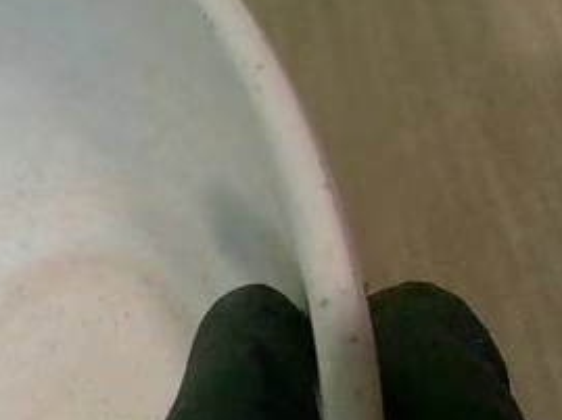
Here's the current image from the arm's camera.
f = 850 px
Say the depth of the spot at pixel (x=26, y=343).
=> Its depth is about 14.5 centimeters.
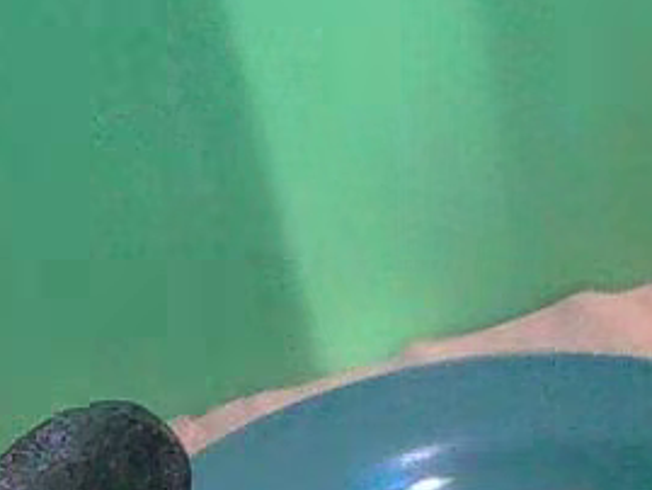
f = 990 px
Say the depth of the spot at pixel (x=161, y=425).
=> Its depth is about 9.9 centimeters.
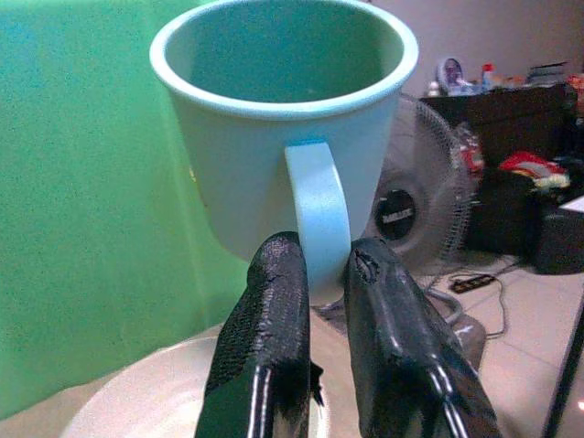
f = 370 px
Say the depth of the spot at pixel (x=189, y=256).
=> Its depth is about 43.5 centimeters.
